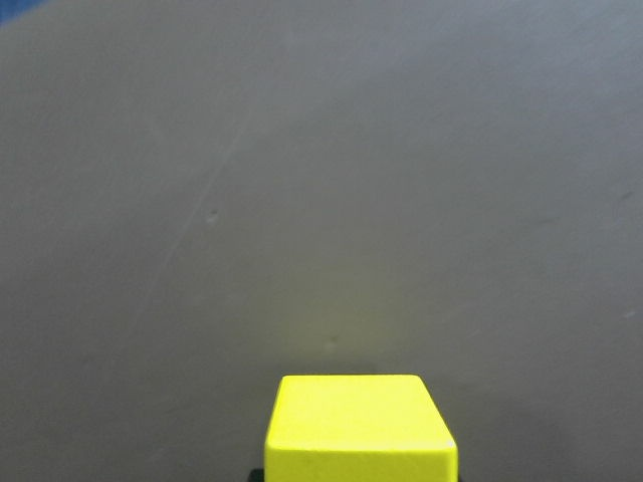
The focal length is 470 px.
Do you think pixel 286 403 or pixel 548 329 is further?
pixel 548 329

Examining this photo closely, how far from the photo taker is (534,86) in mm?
167

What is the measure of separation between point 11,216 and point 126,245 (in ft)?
0.13

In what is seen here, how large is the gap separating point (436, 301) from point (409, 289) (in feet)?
0.04

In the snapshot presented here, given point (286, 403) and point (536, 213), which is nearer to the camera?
point (286, 403)

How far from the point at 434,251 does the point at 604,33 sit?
100 millimetres

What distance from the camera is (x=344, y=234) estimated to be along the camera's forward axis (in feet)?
0.55

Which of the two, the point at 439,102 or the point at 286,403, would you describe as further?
the point at 439,102

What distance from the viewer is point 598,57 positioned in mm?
168

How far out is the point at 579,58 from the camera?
16.8 centimetres

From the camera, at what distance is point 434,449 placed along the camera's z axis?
11.1 centimetres

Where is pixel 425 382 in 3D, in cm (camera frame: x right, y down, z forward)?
(3.8, 5.1, 17.2)

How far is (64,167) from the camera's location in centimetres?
15.8

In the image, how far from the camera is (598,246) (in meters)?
0.17

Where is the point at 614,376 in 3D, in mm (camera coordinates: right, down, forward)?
(111, 51, 178)

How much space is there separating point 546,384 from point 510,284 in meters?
0.04

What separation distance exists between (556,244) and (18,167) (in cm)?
19.1

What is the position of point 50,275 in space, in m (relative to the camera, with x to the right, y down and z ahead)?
(-0.093, 0.011, 0.160)

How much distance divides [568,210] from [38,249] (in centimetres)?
18.8

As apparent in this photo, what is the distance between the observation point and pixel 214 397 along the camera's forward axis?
0.549 feet

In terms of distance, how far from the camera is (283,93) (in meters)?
0.16
